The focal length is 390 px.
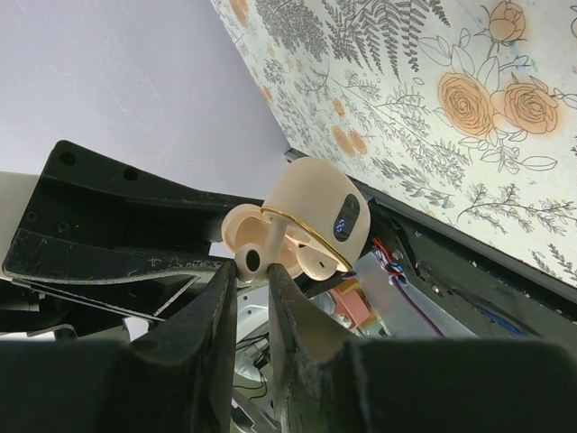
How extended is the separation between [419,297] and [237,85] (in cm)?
48.1

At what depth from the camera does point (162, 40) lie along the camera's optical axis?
0.654 m

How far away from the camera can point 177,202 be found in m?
0.184

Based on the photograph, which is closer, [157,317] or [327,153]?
[157,317]

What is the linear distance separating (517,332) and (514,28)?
252mm

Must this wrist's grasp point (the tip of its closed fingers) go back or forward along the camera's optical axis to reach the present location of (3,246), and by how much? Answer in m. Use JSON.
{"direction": "forward", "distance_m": 0.031}

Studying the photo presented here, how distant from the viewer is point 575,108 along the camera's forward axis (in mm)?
165

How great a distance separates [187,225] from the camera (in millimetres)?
201

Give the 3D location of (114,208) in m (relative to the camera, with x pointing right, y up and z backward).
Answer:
(-0.093, 0.004, -0.201)

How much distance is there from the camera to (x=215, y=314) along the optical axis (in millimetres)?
90

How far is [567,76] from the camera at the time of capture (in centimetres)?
16.0

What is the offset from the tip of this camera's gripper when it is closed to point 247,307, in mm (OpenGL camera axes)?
(-38, -93, -335)

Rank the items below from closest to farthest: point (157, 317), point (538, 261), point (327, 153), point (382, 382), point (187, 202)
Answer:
1. point (382, 382)
2. point (187, 202)
3. point (157, 317)
4. point (538, 261)
5. point (327, 153)

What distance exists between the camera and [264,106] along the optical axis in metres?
0.748

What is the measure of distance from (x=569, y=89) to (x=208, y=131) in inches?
25.00

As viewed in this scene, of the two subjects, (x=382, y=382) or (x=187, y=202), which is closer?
(x=382, y=382)

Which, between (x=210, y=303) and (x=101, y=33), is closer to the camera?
(x=210, y=303)

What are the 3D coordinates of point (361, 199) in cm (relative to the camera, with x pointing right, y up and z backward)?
(2.8, 0.6, -15.4)

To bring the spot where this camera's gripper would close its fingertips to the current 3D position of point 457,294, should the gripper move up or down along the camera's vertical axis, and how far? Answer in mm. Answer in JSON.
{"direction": "down", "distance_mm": 56}

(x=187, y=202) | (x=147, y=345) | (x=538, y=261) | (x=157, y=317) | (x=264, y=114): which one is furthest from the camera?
(x=264, y=114)

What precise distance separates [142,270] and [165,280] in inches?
0.93

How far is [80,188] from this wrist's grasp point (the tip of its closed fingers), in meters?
0.104

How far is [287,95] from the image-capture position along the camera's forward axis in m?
0.520

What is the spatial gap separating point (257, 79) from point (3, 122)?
434 mm

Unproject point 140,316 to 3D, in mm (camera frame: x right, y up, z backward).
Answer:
(-80, -53, -202)

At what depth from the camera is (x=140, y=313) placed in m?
0.199

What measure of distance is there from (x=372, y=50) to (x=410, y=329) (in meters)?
0.548
